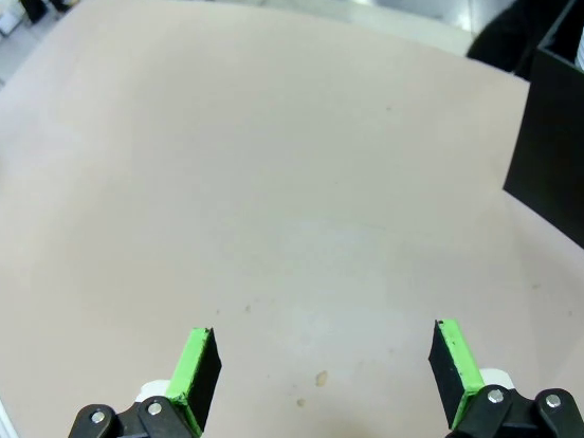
Q1. is pixel (x=125, y=172) closer than 90 cm to the camera
A1. Yes

Q2. For this photo, is the box near (x=582, y=174) or pixel (x=510, y=435) closer to the camera? Tell me briefly.
A2. Pixel (x=510, y=435) sits closer.

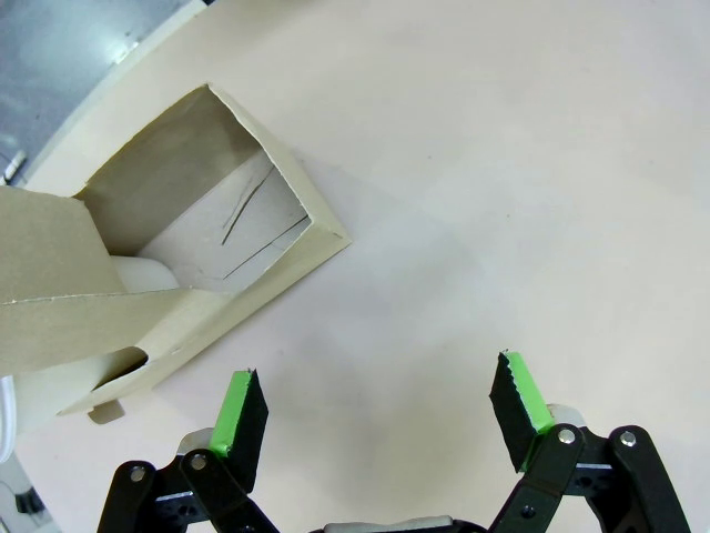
Q3. is the carrier near (x=212, y=268) closer than 50 cm to the camera
A3. Yes

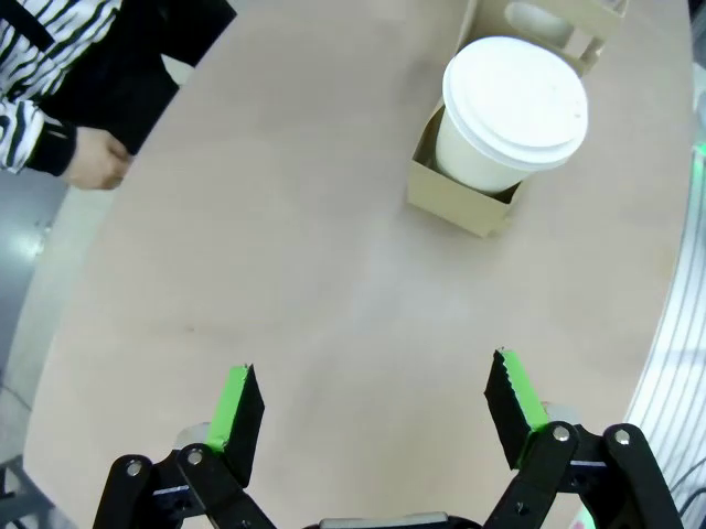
Q4. is the seated cup near (x=510, y=109) closer than 40 cm to the camera
A4. Yes

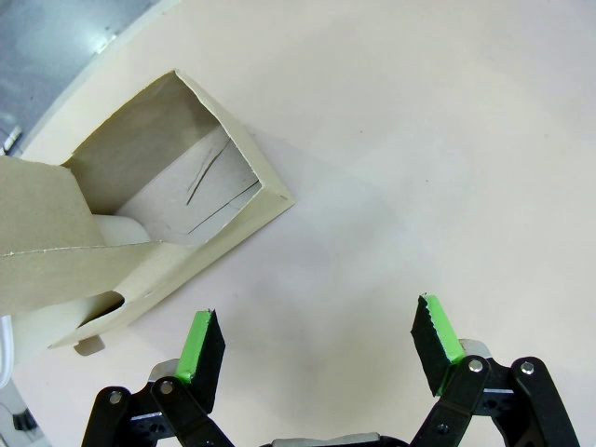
Q5. is the carrier near (x=141, y=154) closer than 10 cm to the camera
A5. No

